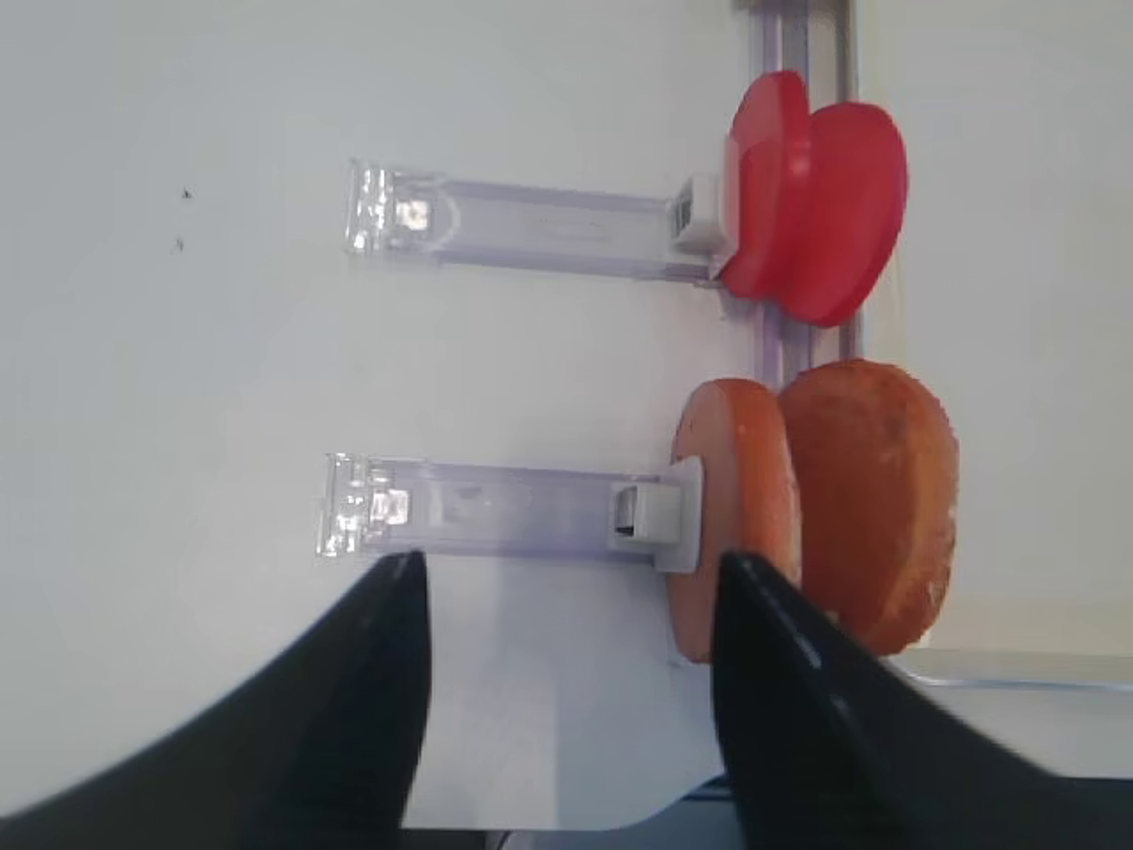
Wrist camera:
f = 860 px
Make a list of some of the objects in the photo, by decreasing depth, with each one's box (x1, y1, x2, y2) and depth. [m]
clear plastic strip: [347, 161, 710, 282], 0.341 m
clear plastic strip: [317, 455, 662, 563], 0.319 m
red round disc: [721, 71, 811, 298], 0.294 m
red round disc: [775, 103, 908, 326], 0.288 m
orange round disc: [779, 361, 958, 653], 0.263 m
orange round disc: [667, 379, 800, 662], 0.252 m

